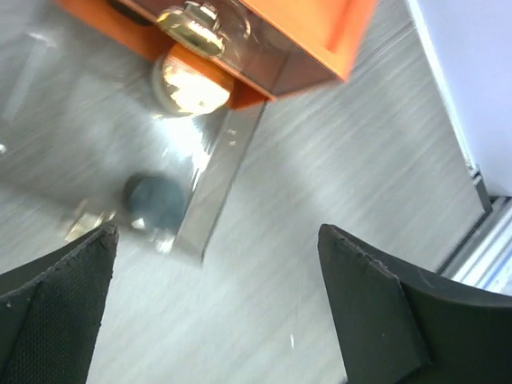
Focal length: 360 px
Query: State the lateral offset of the tan round compact located at column 190, row 85 with respect to the gripper tips. Measure in meters. Format: JSON Use signs: + is left.
Result: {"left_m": 0.024}
Query: State the lateral offset of the orange drawer box located at column 285, row 31 with respect to the gripper tips. Measure in meters. Format: JSON Use signs: + is left.
Result: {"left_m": -0.033}
Query: Along the direction of approach, how far does the orange drawer box located at column 285, row 31 lie ahead of the tips, in meters? Format: JSON
Result: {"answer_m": 0.096}
Query: What depth would a depth sensor at the camera report for the tan round compact located at column 190, row 85, in meters? Format: JSON
Result: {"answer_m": 0.262}
